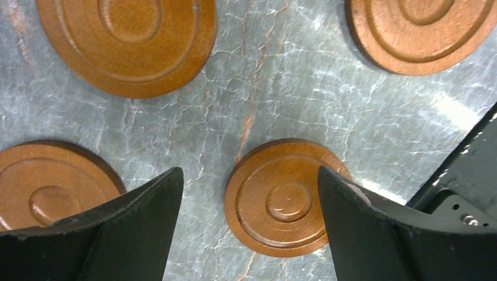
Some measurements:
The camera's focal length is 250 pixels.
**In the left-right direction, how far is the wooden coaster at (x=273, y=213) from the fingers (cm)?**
2.0 to the right

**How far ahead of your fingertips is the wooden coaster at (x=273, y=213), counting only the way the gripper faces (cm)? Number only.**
0.9

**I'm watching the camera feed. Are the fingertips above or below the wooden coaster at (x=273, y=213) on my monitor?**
above

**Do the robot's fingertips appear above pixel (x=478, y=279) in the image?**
yes

